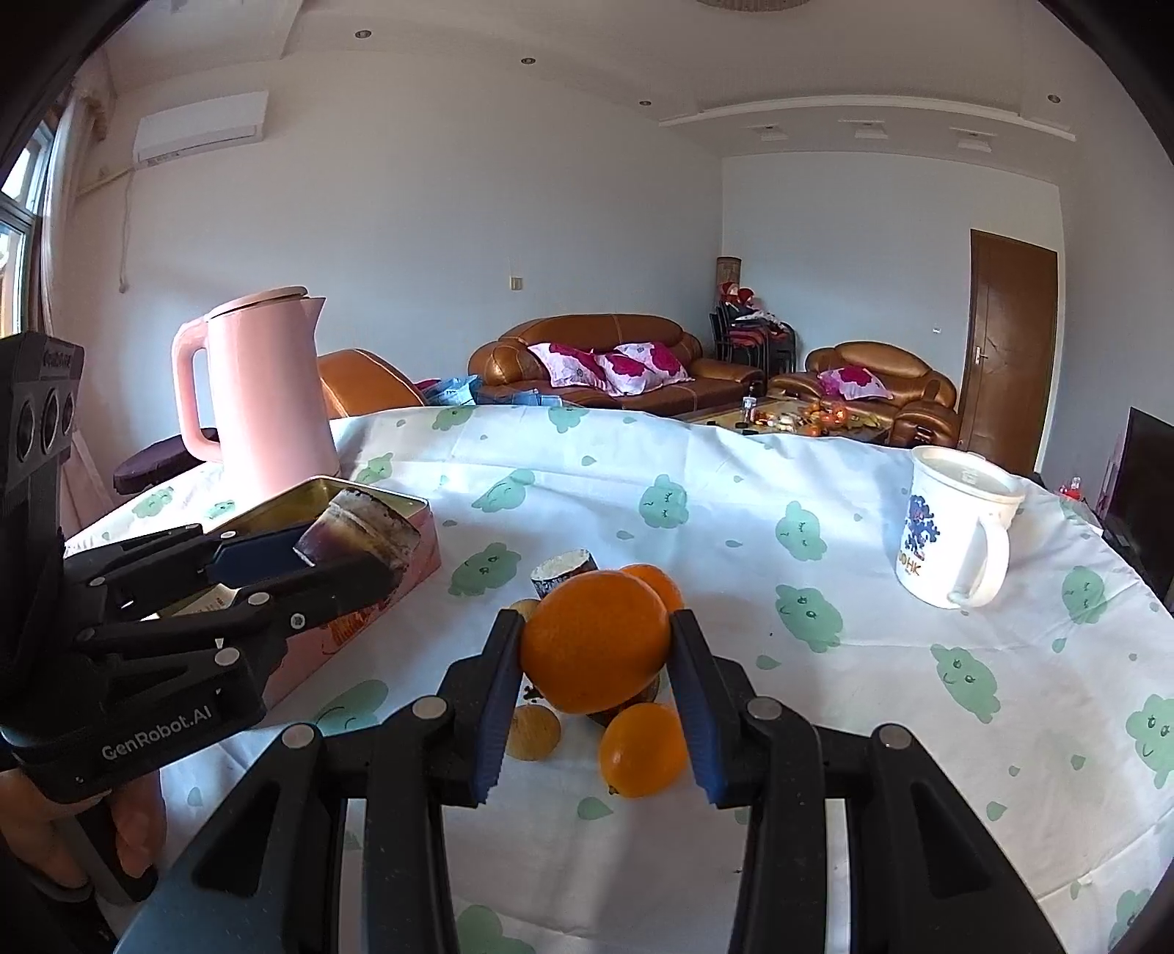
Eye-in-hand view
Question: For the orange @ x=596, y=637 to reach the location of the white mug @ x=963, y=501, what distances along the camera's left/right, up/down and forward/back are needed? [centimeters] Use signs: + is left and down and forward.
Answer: (-23.6, -3.3, 11.4)

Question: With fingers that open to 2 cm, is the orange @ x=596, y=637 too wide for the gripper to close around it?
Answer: Yep

